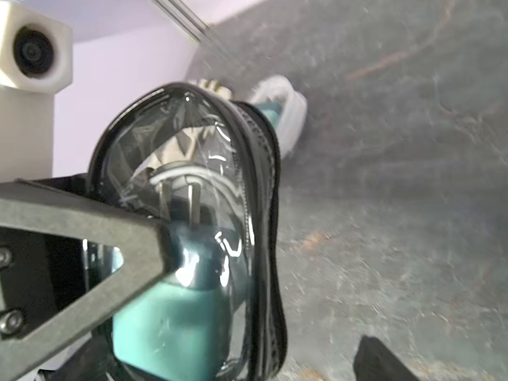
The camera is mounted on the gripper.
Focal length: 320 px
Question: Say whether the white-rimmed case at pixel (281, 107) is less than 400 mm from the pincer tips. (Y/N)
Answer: Y

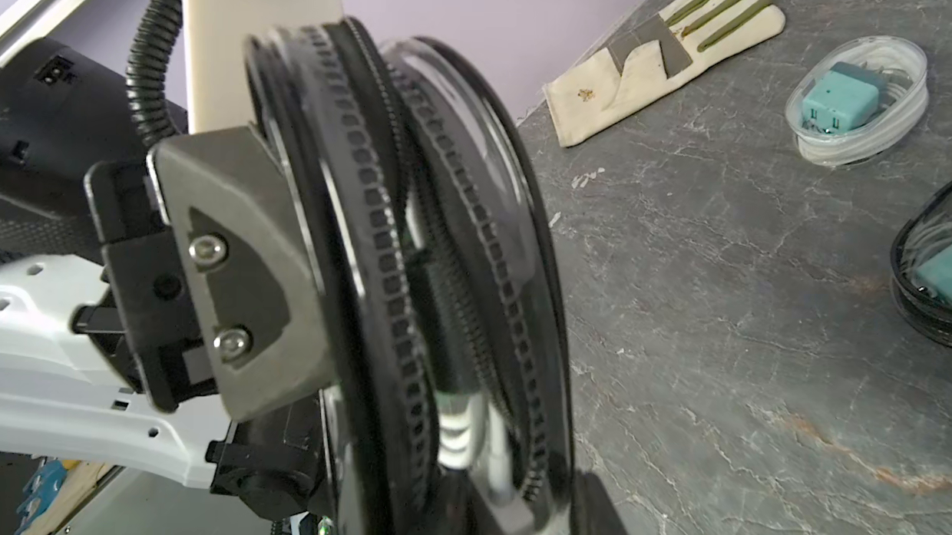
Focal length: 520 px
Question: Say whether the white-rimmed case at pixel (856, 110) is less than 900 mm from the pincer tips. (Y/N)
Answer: Y

